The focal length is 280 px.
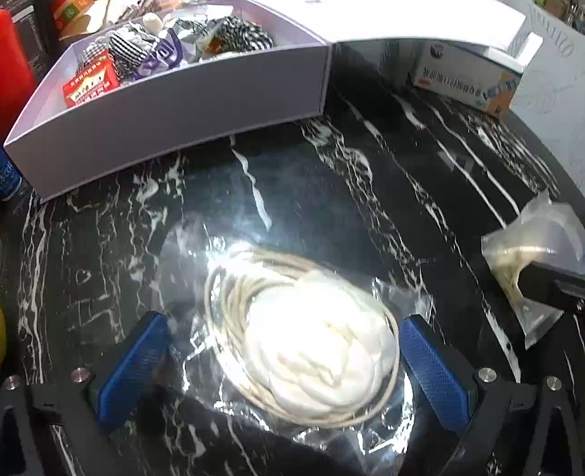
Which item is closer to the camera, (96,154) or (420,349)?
(420,349)

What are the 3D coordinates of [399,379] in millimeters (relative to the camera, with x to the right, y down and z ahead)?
(48, 62, 106)

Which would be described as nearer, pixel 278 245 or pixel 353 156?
pixel 278 245

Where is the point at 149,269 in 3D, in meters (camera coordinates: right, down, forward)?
(-0.071, 0.016, 0.126)

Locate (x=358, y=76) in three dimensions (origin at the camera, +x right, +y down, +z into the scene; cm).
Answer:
(6.7, -16.0, 24.0)

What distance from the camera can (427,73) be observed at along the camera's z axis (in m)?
0.223

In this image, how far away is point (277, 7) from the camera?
0.193 metres

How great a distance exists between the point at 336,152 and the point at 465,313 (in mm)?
124

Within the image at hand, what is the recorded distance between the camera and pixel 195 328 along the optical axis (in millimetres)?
114

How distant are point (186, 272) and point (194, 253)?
1.1 cm

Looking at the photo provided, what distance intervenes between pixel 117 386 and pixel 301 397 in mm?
66

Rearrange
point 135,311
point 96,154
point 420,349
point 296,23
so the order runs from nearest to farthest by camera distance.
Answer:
point 420,349 < point 135,311 < point 96,154 < point 296,23

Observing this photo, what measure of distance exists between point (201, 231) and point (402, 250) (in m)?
0.106

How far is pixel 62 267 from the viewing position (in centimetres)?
12.1

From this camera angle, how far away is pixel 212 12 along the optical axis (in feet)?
0.568

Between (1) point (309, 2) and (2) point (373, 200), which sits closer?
(2) point (373, 200)

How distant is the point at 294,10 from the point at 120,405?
0.920 feet

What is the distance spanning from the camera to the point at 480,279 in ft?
0.435

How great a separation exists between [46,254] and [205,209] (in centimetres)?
11.1

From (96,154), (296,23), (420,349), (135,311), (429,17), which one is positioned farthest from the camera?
(429,17)

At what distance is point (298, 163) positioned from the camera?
0.167 m

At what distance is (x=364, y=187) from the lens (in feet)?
0.526

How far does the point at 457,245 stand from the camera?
143 millimetres
